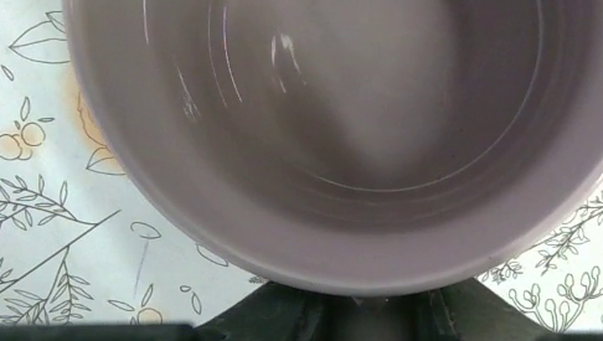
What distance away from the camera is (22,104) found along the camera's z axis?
0.651ft

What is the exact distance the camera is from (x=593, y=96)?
0.259 ft

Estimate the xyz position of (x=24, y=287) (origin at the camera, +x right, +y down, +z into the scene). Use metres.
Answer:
(-0.099, 0.042, 0.212)

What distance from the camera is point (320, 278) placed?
91mm

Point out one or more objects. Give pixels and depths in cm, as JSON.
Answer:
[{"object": "lilac-grey cup", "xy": [359, 55], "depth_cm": 13.2}]

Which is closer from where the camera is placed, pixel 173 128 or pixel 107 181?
pixel 173 128

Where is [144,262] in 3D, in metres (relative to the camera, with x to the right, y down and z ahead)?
(-0.054, 0.033, 0.201)

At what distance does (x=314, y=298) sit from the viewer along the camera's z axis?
0.093 meters

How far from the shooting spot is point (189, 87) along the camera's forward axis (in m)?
0.113

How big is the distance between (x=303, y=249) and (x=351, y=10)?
65 mm

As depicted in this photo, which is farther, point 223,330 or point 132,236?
point 132,236

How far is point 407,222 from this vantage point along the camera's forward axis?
0.098 metres

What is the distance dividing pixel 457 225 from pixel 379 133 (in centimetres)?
4.9

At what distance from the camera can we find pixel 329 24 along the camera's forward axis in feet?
0.428

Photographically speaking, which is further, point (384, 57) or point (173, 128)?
point (384, 57)

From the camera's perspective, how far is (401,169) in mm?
132

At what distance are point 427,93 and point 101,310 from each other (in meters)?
0.147

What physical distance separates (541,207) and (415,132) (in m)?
0.055
